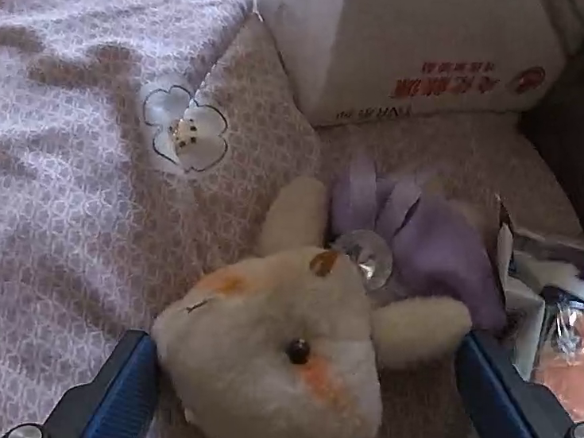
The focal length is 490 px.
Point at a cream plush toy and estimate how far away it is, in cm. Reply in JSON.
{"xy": [278, 342], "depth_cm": 9.8}
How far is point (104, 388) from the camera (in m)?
0.084
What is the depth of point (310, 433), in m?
0.092
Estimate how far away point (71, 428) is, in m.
0.072
